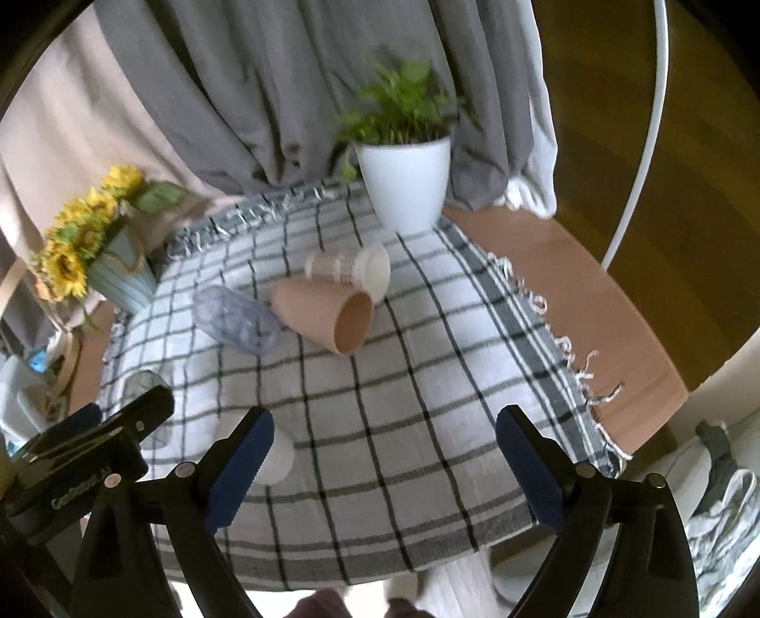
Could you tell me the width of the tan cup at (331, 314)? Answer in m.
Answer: About 0.064 m.
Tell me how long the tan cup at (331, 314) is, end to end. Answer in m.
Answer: Around 0.120 m, longest side.
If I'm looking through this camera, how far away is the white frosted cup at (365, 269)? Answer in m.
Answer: The depth is 0.328 m.
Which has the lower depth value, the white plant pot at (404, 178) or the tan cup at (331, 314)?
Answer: The tan cup is closest.
